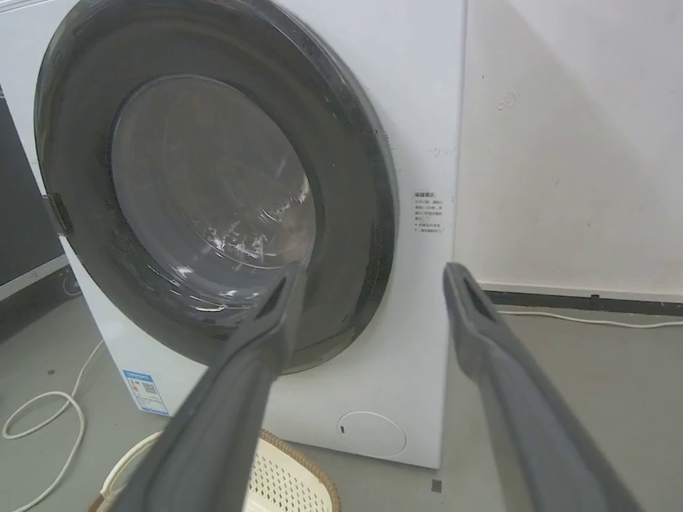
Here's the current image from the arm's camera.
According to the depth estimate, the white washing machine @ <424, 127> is 33.9 cm from the camera.
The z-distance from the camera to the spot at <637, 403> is 64.7 cm.
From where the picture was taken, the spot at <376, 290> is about 38.0 cm away.
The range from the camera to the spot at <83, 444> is 71.9 cm.
